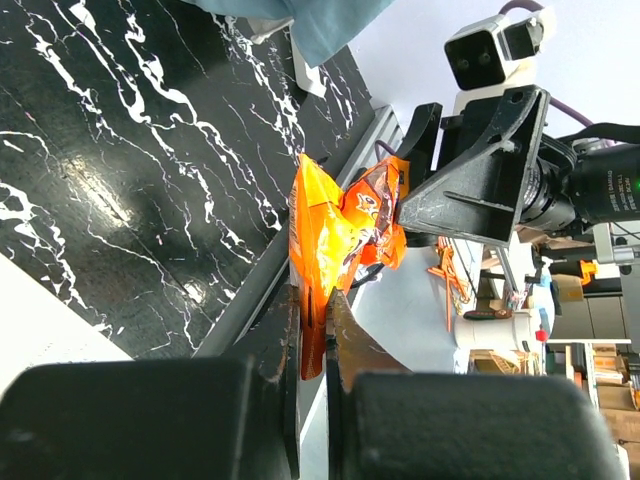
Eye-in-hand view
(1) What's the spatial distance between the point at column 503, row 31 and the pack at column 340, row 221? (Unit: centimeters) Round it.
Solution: I get 23 centimeters.
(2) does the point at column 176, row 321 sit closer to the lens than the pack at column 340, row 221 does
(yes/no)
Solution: No.
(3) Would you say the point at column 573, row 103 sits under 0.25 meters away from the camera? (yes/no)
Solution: No.
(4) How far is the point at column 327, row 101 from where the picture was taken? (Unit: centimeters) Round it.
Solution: 57 centimeters, roughly.
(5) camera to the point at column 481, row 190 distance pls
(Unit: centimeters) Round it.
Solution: Estimated at 24 centimeters.
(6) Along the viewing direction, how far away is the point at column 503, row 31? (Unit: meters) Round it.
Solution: I'd estimate 0.26 meters.
